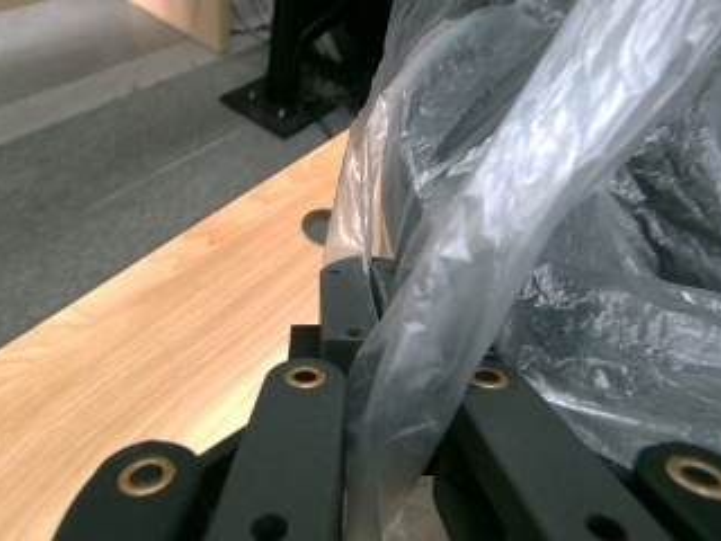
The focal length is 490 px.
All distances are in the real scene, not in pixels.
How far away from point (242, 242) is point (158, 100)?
141.2cm

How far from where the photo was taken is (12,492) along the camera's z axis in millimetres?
278

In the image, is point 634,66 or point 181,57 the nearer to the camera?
point 634,66

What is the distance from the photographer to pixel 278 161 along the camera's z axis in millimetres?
1513

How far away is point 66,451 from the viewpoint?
298 mm

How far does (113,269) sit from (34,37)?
1.194 meters

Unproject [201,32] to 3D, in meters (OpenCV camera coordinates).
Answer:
(-0.629, -0.940, 1.881)

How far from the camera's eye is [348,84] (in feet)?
5.745

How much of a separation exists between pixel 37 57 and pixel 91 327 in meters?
1.778

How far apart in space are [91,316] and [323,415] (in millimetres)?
361

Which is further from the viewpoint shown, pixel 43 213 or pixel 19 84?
pixel 19 84

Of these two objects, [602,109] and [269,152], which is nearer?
[602,109]

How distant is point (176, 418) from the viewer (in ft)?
1.073

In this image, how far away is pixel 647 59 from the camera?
0.067 metres

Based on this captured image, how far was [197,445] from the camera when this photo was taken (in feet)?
1.046

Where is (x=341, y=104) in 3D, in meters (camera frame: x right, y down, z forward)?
(-0.071, -0.591, 1.745)

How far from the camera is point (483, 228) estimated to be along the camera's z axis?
6.7 cm

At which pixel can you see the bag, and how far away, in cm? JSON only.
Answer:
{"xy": [575, 167], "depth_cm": 6.7}
